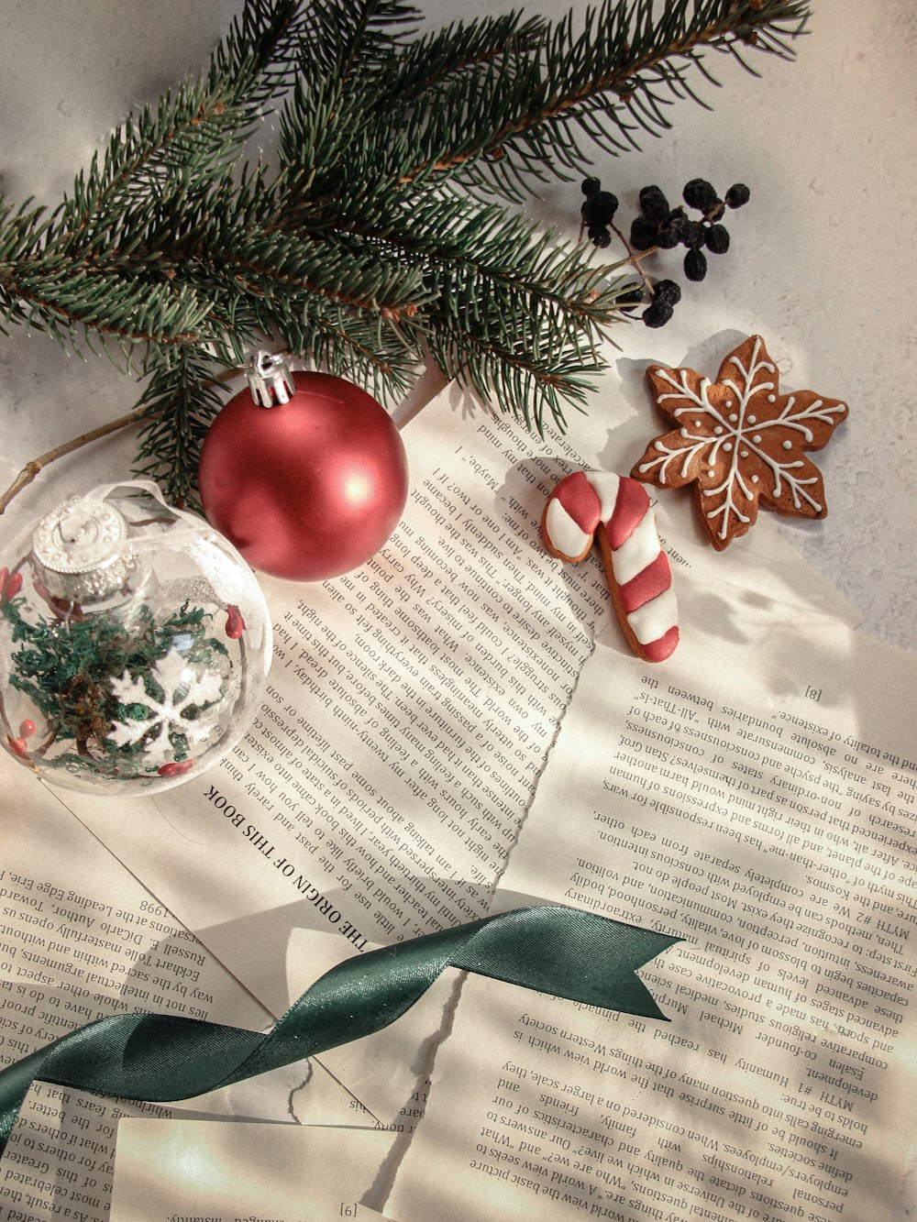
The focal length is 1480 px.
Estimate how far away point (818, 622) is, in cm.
45.1
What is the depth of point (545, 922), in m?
0.43
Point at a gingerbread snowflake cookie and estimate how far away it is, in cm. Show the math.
Location: (739, 443)
Endpoints: (656, 401), (822, 484)
Size in pixels = √((822 − 656)² + (484 − 401)²) = 186 px
Actual size ≈ 5.7 cm
Distance from the camera = focal length × actual size / size in pixels = 1480 × 5.7 / 186 = 45.4 cm
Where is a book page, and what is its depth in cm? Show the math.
Location: (395, 718)
Endpoints: (212, 950), (622, 412)
Size in pixels = √((622 − 212)² + (950 − 412)²) = 676 px
Actual size ≈ 20.1 cm
Distance from the camera = focal length × actual size / size in pixels = 1480 × 20.1 / 676 = 44.0 cm
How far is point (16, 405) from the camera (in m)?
0.44
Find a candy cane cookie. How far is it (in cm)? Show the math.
Location: (620, 554)
Endpoints: (574, 473), (671, 652)
Size in pixels = √((671 − 574)² + (652 − 473)²) = 204 px
Actual size ≈ 6.0 cm
Distance from the camera = focal length × actual size / size in pixels = 1480 × 6.0 / 204 = 43.5 cm
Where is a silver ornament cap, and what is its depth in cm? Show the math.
Location: (83, 551)
Endpoints: (81, 496), (84, 605)
Size in pixels = √((84 − 81)² + (605 − 496)²) = 109 px
Actual size ≈ 2.6 cm
Distance from the camera = focal length × actual size / size in pixels = 1480 × 2.6 / 109 = 35.3 cm
